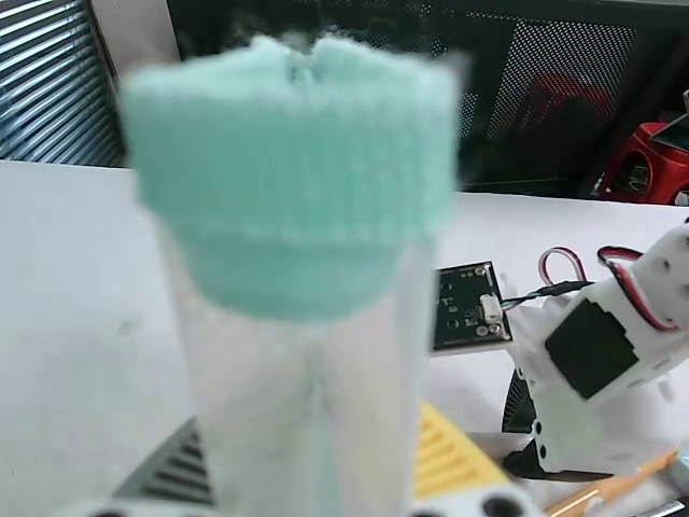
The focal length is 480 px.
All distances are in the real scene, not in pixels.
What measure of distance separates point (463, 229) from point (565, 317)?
0.768 ft

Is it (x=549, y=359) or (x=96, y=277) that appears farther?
(x=96, y=277)

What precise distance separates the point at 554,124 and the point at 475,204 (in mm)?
217

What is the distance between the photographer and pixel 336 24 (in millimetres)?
511

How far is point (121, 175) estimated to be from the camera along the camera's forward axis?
476 mm

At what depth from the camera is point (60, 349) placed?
1.003ft

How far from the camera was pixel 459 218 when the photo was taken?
0.436 m

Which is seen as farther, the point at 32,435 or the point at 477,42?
the point at 477,42

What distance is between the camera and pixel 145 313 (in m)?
0.332

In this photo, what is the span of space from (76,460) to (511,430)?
0.229 m

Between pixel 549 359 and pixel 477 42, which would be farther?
pixel 477 42

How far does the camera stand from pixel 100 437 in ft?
0.853

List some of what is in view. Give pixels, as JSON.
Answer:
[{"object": "pale wall strip", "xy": [135, 27]}]

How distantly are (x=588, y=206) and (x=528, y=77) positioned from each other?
0.177 metres

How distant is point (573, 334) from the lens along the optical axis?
0.628 ft

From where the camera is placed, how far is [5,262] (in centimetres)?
36.7

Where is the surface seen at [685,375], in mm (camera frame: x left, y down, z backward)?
(-216, 72, -309)

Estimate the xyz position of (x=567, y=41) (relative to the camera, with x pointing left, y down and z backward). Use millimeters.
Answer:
(-235, -233, -515)
